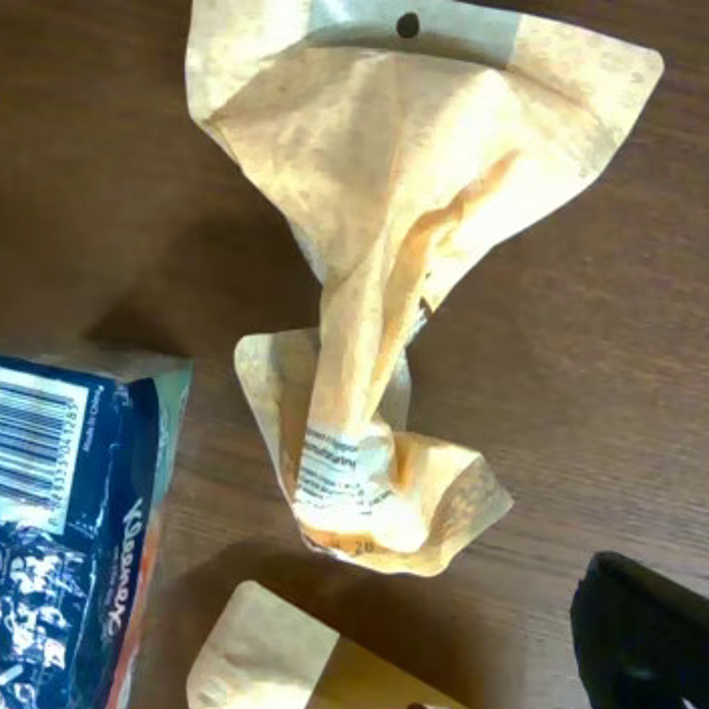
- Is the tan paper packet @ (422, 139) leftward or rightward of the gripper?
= right
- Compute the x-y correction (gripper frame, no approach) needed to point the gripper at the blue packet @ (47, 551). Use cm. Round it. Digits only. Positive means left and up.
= (6, -7)
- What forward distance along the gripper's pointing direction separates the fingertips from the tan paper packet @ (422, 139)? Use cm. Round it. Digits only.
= 13
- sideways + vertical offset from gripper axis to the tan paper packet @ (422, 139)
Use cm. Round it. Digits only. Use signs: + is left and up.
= (-5, 5)
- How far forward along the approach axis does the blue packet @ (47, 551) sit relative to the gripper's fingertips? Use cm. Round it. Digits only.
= 8
